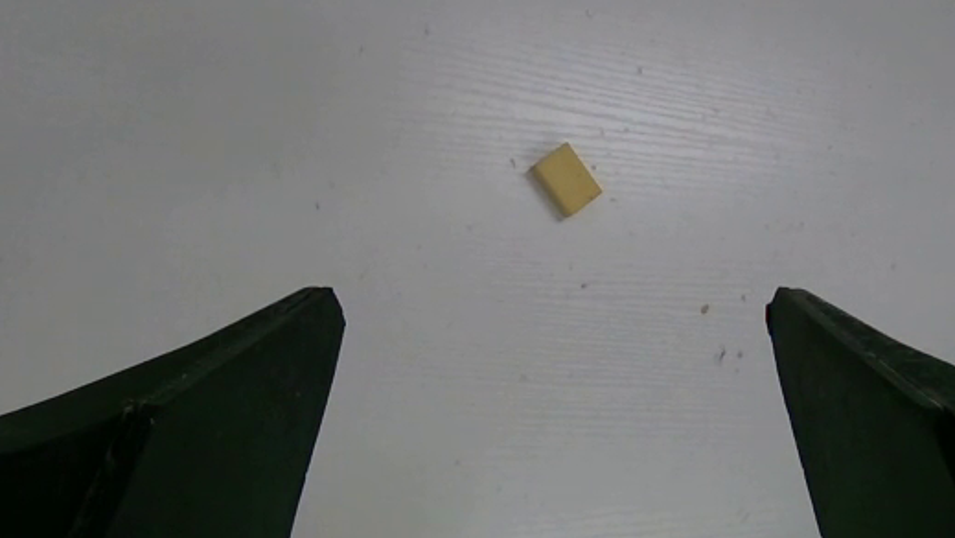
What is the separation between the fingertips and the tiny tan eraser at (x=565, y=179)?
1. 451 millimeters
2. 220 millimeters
2. 220 millimeters
